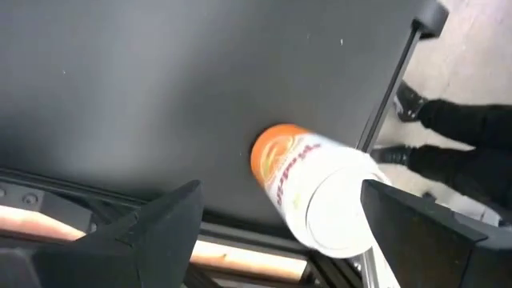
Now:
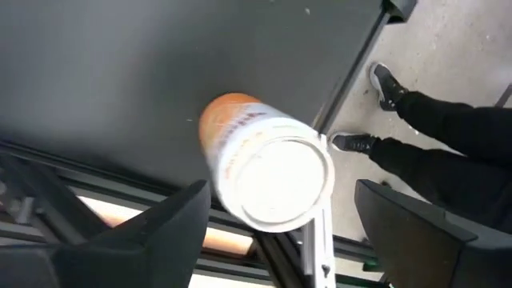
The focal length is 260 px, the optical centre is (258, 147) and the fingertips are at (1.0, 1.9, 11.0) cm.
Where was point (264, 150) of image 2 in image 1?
[327, 180]
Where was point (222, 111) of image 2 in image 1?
[275, 144]
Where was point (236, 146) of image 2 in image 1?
[299, 179]
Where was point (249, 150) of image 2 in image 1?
[313, 182]
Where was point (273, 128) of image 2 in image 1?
[332, 159]
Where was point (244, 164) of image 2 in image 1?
[311, 196]
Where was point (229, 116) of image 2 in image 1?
[284, 149]
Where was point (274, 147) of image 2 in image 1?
[336, 177]
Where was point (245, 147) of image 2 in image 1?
[308, 179]
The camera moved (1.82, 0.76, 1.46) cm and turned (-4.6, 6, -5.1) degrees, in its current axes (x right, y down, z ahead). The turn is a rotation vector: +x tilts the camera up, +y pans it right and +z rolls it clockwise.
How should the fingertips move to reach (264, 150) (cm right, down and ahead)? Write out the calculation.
Match in image 1: (327, 180)
Lens distortion: small
Without the rotation = (327, 180) rotated by (4.6, -6, 5.1) degrees = (296, 163)
Parallax in x = 296 − 264 = 32 px
Pixels from centre = 296 − 258 = 38 px
Depth = (focal length × move right − pixels from centre × move ahead) ÷ parallax = (260 × 1.82 − 38 × 1.46) ÷ 32 = (473.2 − 55.48) ÷ 32 = 417.72 ÷ 32 = 13.1 cm
Right of the camera = (x − centre x) × depth ÷ focal length = (264 − 258) × 13.1 ÷ 260 = 0.3 cm
Down from the camera = (y − centre y) × depth ÷ focal length = (150 − 147) × 13.1 ÷ 260 = 0.2 cm
Offset = (right, down, depth) − fingertips = (0.3, 0.2, 13.1) − (1.0, 1.9, 11.0) = (-0.7, -1.7, 2.1) cm
Is that point where the fingertips would close? no
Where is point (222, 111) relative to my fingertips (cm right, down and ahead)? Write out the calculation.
Match in image 1: (275, 144)
Lens distortion: small
Without the rotation = (275, 144) rotated by (4.6, -6, 5.1) degrees = (249, 123)
Parallax in x = 249 − 222 = 27 px
Pixels from centre = 249 − 258 = -9 px
Depth = (focal length × move right − pixels from centre × move ahead) ÷ parallax = (260 × 1.82 − (-9) × 1.46) ÷ 27 = (473.2 − (-13.14)) ÷ 27 = 486.34 ÷ 27 = 18.0 cm
Right of the camera = (x − centre x) × depth ÷ focal length = (222 − 258) × 18.0 ÷ 260 = -2.5 cm
Down from the camera = (y − centre y) × depth ÷ focal length = (111 − 147) × 18.0 ÷ 260 = -2.5 cm
Offset = (right, down, depth) − fingertips = (-2.5, -2.5, 18.0) − (1.0, 1.9, 11.0) = (-3.5, -4.4, 7.0) cm
Is that point where the fingertips would close? no
